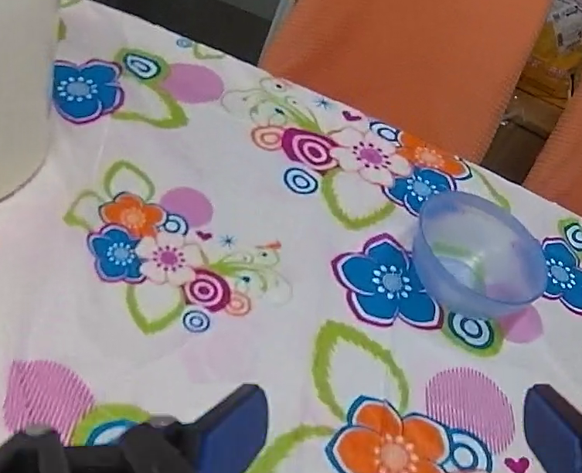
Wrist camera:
excess range of the spot at [175, 168] relative to the spot at [263, 324] ... 2.5 inches.
shallower of the spot at [49, 107] and the spot at [355, 151] ... The spot at [49, 107].
the spot at [39, 62] camera depth ... 12.0 inches.
depth of the spot at [134, 369] ... 11.4 inches.
point-to-point distance the spot at [355, 151]–the spot at [15, 0] ... 11.9 inches.
point-to-point distance the spot at [175, 168]–the spot at [49, 107] ... 3.9 inches.
camera range to the spot at [15, 0] ... 9.8 inches.
